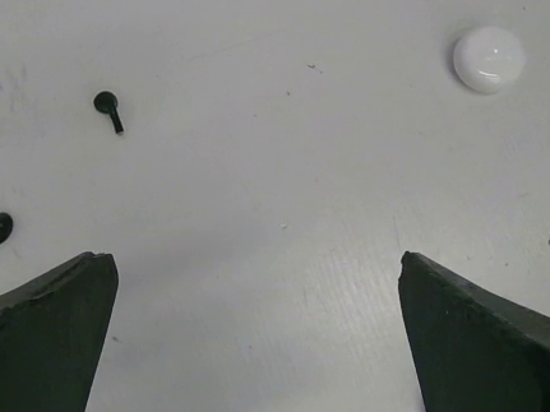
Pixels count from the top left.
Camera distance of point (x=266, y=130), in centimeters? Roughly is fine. About 36 centimeters.
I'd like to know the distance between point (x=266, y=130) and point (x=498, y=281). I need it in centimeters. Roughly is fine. They're about 19 centimeters apart.
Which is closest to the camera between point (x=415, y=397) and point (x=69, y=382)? I'd say point (x=69, y=382).
